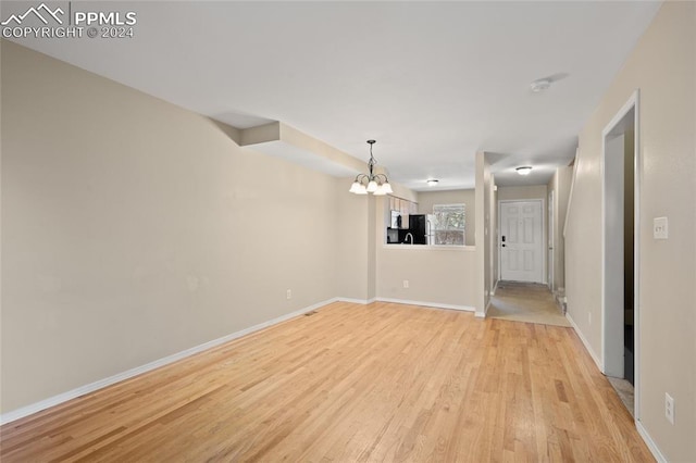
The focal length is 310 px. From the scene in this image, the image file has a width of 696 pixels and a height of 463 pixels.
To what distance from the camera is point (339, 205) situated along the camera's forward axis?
18.7 ft

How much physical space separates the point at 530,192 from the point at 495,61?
6.32m

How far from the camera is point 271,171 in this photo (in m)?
4.22

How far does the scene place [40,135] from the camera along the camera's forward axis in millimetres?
2174

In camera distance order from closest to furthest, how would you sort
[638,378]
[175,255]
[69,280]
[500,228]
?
1. [638,378]
2. [69,280]
3. [175,255]
4. [500,228]

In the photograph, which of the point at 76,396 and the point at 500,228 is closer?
the point at 76,396

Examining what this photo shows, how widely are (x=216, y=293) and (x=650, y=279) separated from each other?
3.59 meters

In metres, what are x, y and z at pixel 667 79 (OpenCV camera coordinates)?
(1.65, -0.78, 1.63)

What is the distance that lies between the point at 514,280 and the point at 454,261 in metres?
3.72

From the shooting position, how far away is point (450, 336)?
376 cm

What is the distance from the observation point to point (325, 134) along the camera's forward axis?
387 cm

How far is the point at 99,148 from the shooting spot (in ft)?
8.18

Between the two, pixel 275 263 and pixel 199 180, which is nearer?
pixel 199 180

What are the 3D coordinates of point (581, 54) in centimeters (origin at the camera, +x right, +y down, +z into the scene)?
(159, -121, 215)

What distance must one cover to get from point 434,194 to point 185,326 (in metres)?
7.44

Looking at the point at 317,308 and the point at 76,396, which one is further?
the point at 317,308

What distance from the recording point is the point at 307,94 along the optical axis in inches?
109

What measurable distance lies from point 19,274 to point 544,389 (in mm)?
3830

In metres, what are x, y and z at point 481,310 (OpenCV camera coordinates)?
(1.95, 1.15, 4.61)

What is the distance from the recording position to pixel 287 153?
4059mm

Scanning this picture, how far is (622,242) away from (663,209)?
1.25 m

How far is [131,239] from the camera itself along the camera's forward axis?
269 cm

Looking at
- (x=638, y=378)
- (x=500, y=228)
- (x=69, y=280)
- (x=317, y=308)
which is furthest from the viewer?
(x=500, y=228)
